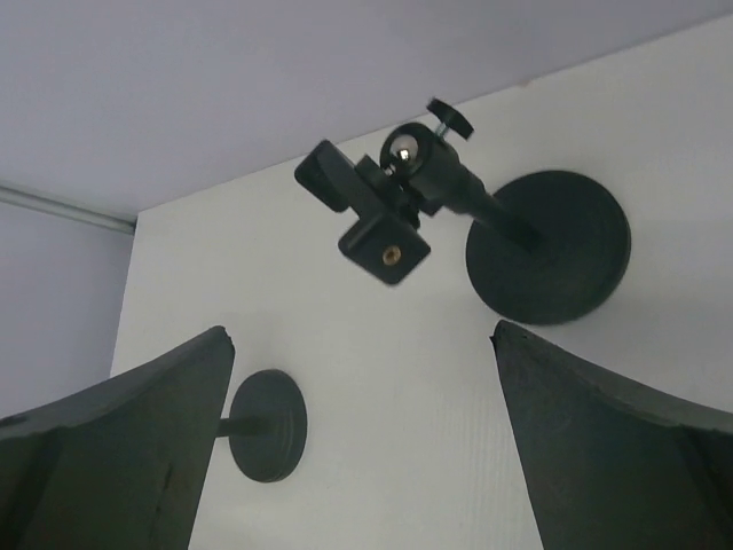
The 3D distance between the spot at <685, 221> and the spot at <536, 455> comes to 228 millimeters.
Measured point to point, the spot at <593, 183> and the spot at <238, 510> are 462 millimeters apart.
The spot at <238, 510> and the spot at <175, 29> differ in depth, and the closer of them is the spot at <175, 29>.
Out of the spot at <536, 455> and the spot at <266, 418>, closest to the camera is the spot at <536, 455>.
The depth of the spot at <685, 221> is 267 millimeters.
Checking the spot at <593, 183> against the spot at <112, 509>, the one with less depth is the spot at <112, 509>.
